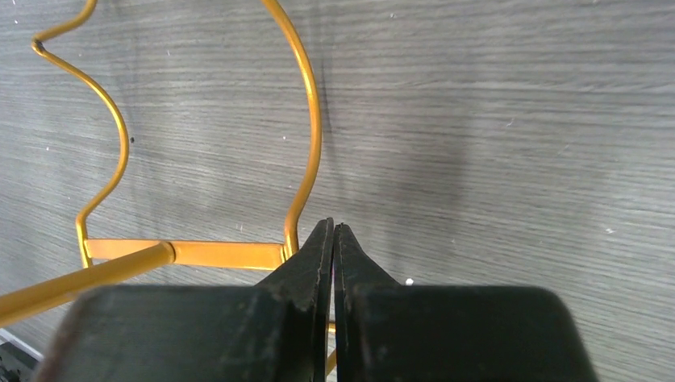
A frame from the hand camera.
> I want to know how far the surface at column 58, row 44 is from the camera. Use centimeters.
It's 26.1 cm away.
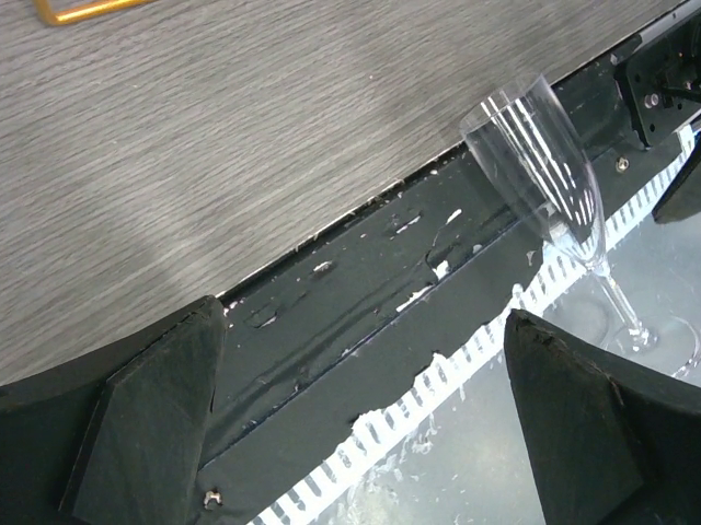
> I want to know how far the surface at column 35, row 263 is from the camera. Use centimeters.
It's 20.3 cm away.
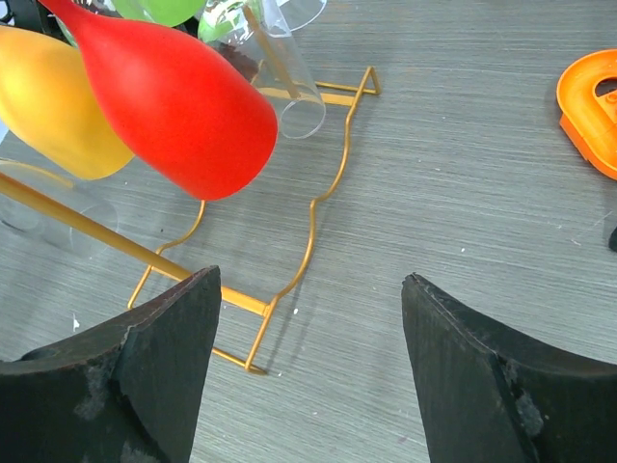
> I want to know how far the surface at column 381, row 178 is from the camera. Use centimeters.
It's 44.8 cm away.
